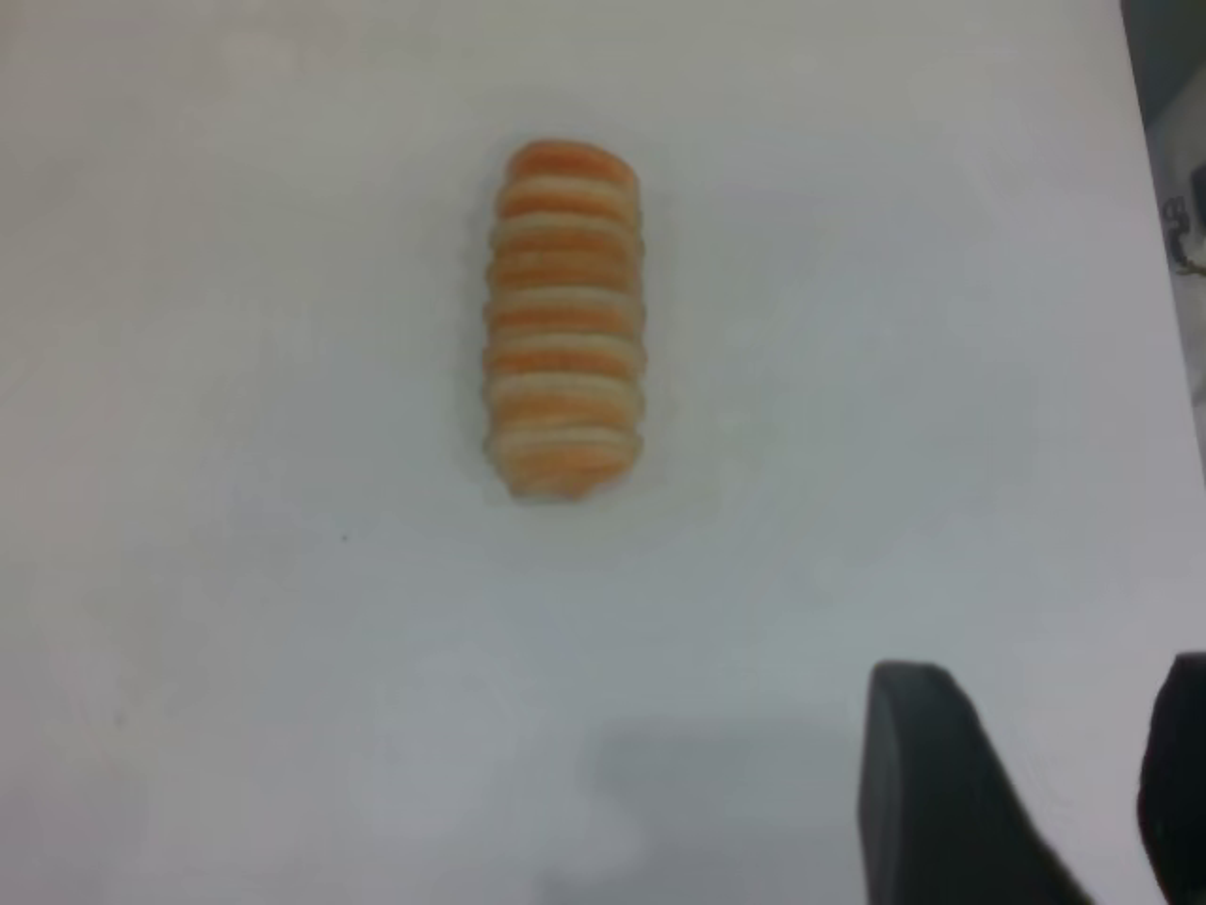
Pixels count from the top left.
the bread width (real) (centimeters) ... 6.3
the bread estimated length (centimeters) ... 14.3
camera depth of the bread (centimeters) ... 43.5
